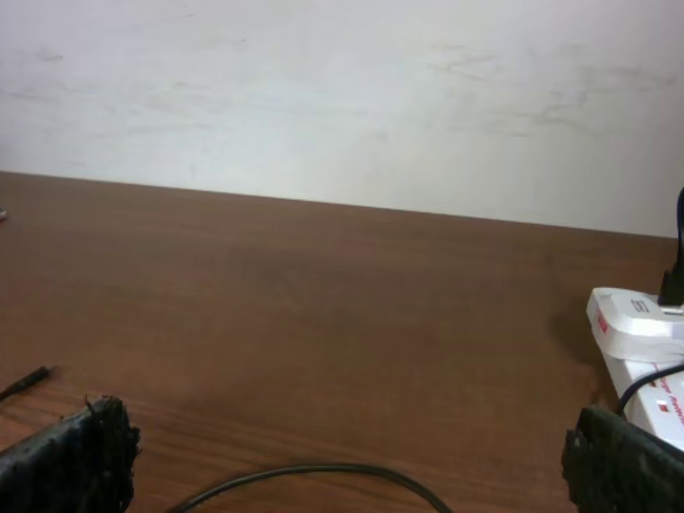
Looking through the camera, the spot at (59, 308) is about 16.7 inches away.
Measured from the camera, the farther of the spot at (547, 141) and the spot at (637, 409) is the spot at (547, 141).
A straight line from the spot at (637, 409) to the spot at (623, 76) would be 15.0 inches long.
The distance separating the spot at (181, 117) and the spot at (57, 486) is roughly 24.8 inches.
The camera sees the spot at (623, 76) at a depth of 19.6 inches.
